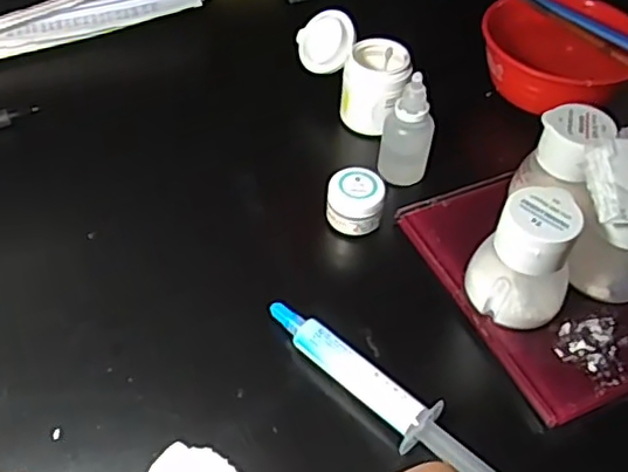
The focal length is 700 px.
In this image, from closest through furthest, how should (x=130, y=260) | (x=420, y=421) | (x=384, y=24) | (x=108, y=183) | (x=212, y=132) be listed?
(x=420, y=421), (x=130, y=260), (x=108, y=183), (x=212, y=132), (x=384, y=24)

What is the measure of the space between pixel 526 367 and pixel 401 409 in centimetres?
7.2

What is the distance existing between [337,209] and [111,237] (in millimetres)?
132

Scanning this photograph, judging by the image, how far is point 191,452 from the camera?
31.5 centimetres

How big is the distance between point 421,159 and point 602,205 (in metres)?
0.130

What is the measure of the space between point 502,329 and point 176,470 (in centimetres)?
17.5

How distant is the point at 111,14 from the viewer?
0.528 meters

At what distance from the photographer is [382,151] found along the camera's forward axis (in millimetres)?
442

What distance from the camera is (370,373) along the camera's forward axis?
0.339 meters

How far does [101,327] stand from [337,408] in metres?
0.130

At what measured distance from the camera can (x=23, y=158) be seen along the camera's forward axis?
45.2 cm

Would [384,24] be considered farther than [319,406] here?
Yes

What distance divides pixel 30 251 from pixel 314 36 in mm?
232

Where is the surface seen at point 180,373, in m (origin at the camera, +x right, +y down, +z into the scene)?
(-0.067, 0.068, 0.351)

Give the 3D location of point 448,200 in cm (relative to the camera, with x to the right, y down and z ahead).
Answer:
(8.1, -2.1, 42.5)

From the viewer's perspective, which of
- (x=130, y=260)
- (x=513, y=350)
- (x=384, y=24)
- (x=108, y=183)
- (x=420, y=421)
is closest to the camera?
(x=420, y=421)

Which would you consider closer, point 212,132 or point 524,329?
point 524,329

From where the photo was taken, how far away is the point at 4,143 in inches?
17.93

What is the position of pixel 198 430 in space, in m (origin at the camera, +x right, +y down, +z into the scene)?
(-0.054, 0.090, 0.328)

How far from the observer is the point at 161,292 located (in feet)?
1.256

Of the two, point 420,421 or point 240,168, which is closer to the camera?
point 420,421

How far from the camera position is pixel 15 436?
1.071 ft

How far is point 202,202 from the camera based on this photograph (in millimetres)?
428
